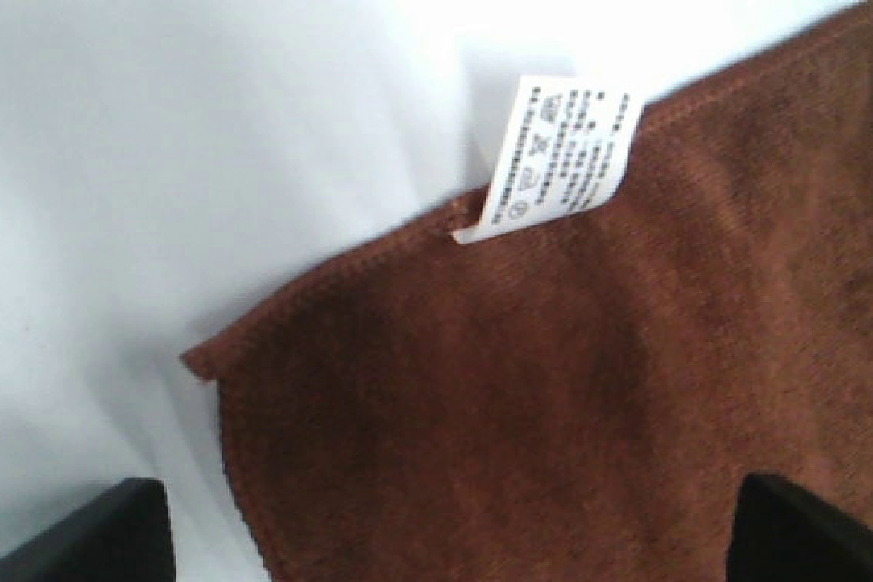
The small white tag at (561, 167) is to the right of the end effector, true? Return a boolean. True
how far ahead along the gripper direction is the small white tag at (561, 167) 2.8 cm
